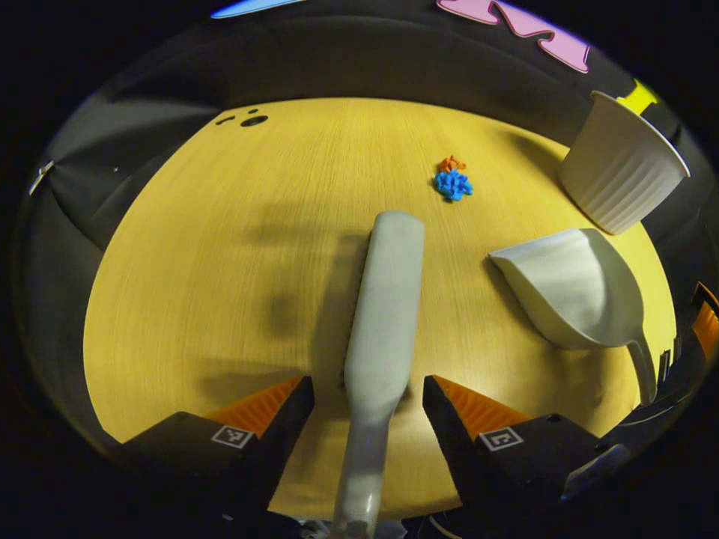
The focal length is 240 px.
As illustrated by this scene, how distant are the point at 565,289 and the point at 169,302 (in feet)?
1.259

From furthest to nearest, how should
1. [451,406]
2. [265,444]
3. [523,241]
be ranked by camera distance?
[523,241] > [451,406] > [265,444]

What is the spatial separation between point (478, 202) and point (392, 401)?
9.72 inches

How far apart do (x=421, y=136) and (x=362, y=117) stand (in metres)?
0.109

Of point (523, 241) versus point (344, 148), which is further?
point (344, 148)

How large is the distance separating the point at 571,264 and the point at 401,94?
47.3cm

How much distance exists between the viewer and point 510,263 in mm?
180

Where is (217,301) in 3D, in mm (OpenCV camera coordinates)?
(-120, 30, 176)

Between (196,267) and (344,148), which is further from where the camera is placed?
(344,148)

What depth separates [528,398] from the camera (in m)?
0.142

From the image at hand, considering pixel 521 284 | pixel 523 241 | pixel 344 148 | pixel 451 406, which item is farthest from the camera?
pixel 344 148

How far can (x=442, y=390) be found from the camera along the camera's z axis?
0.366ft

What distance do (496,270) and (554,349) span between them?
0.112m

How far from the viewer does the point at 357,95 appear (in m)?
0.377

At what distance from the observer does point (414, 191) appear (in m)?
0.243

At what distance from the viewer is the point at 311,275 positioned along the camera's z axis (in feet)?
0.626

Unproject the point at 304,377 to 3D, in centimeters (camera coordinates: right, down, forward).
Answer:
(-3.5, 7.6, 13.2)

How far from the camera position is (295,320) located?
17.3cm

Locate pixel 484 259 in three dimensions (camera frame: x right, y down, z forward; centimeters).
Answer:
(12.0, -1.2, 20.7)

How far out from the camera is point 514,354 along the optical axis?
16.3cm

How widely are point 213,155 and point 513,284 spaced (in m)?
0.429

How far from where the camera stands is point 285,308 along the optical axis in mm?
177

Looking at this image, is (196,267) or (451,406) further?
(196,267)
